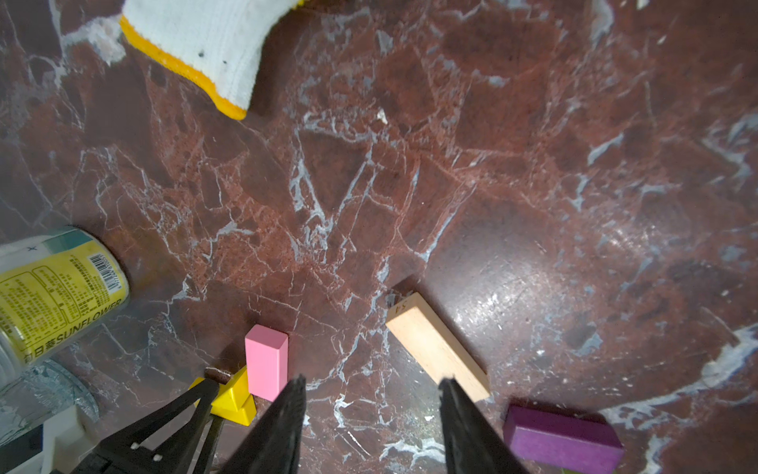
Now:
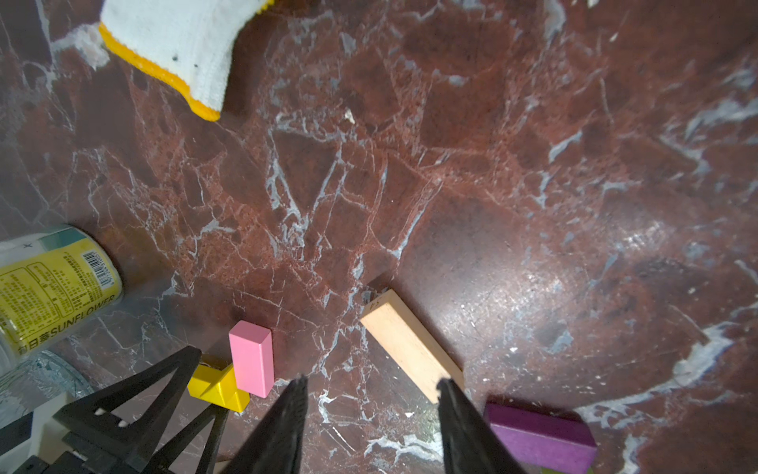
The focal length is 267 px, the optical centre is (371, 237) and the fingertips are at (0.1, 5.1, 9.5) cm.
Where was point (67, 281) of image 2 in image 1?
[74, 285]
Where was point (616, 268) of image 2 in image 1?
[650, 271]
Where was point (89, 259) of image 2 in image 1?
[96, 262]
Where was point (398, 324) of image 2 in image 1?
[424, 327]
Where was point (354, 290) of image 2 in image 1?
[377, 293]
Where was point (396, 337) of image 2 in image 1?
[422, 341]
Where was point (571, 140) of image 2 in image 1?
[612, 142]
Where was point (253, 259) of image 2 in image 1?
[271, 262]
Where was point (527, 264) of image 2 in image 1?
[559, 266]
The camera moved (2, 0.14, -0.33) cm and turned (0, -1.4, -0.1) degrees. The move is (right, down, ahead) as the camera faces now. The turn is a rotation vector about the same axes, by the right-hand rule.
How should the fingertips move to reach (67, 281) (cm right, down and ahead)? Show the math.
Same point in image 1: (74, 285)
Lens distortion: small
Without the rotation = (74, 285) rotated by (0, 1.4, 0.1) degrees = (88, 283)
Shift in x = 88 - 67 = 21 px
Pixels from centre = 88 - 371 = -283 px
Depth = (focal length * move right - pixels from centre * move ahead) / shift = (267 * 2 - (-283) * (-0.33)) / 21 = (534 - 93.39) / 21 = 440.61 / 21 = 21.0 cm
Right of the camera ≈ -24.1 cm
Down from the camera ≈ 3.3 cm
From the fingertips = (right, down, depth) - fingertips = (-24.1, 3.3, 21.0) - (0.1, 5.1, 9.5) = (-24.2, -1.8, 11.5) cm
Between the fingers? no
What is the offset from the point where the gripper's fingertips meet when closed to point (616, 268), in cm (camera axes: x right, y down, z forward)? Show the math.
Same point in image 1: (650, 271)
Lens distortion: small
Without the rotation = (650, 271) rotated by (0, 1.4, 0.1) degrees = (664, 272)
Shift in x = 664 - 616 = 48 px
Pixels from centre = 664 - 371 = 293 px
Depth = (focal length * move right - pixels from centre * move ahead) / shift = (267 * 2 - 293 * (-0.33)) / 48 = (534 - (-96.69)) / 48 = 630.69 / 48 = 13.1 cm
Right of the camera = (x - centre x) * depth / focal length = (616 - 371) * 13.1 / 267 = 12.0 cm
Down from the camera = (y - centre y) * depth / focal length = (268 - 237) * 13.1 / 267 = 1.5 cm
From the fingertips = (right, down, depth) - fingertips = (12.0, 1.5, 13.1) - (0.1, 5.1, 9.5) = (11.9, -3.6, 3.6) cm
Between the fingers? no
